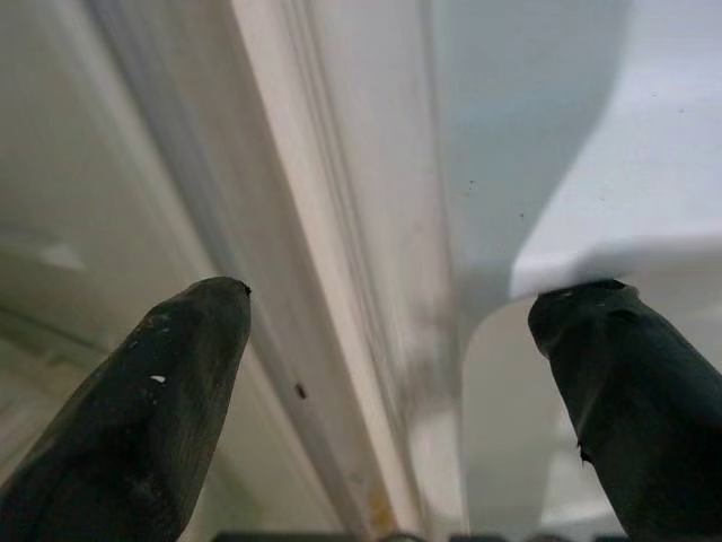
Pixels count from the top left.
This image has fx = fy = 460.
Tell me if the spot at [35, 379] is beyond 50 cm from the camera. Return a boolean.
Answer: false
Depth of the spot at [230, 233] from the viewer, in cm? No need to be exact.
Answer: about 20 cm
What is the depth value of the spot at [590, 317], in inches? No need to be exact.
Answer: about 3 in
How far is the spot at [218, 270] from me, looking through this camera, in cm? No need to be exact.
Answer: about 22 cm
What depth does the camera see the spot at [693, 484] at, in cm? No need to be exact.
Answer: about 6 cm
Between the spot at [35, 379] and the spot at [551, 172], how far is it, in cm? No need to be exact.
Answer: about 34 cm
